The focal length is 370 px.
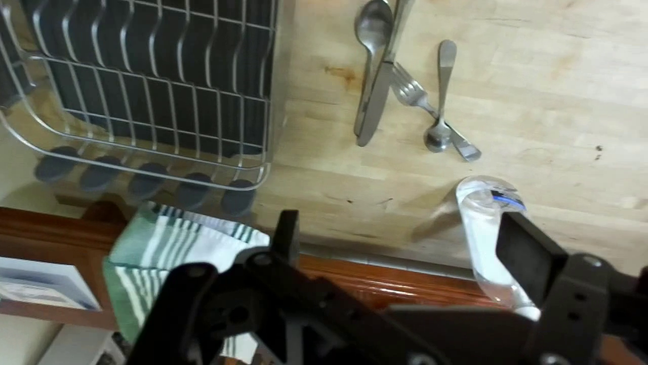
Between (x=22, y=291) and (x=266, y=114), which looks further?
(x=22, y=291)

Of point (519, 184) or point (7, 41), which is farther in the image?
point (519, 184)

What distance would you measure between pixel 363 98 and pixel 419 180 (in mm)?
170

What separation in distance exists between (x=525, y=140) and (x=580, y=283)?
1.567 ft

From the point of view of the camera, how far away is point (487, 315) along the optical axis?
0.095 metres

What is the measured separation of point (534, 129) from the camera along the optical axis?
1.654 feet

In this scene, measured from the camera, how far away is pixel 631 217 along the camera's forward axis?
1.931 feet

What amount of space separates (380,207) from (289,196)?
156 mm

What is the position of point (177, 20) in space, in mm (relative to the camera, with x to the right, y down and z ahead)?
(-163, -178, 405)

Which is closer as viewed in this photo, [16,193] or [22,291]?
[22,291]

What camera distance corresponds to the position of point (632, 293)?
110mm

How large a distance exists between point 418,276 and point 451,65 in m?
0.293

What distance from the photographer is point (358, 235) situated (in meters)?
0.684

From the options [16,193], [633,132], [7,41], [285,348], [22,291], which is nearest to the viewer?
[285,348]

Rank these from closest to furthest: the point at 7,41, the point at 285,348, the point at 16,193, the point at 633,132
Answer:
the point at 285,348 < the point at 7,41 < the point at 633,132 < the point at 16,193

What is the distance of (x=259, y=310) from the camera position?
0.115 meters

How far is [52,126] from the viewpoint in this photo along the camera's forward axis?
510mm

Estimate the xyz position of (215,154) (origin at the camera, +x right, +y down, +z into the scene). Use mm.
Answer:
(-158, -41, 528)

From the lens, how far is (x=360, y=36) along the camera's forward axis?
437 millimetres

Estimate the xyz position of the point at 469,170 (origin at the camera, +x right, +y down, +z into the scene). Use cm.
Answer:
(21.5, -2.0, 56.1)

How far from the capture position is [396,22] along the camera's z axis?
427mm

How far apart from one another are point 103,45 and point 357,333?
0.478 metres

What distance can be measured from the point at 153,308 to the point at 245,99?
397mm
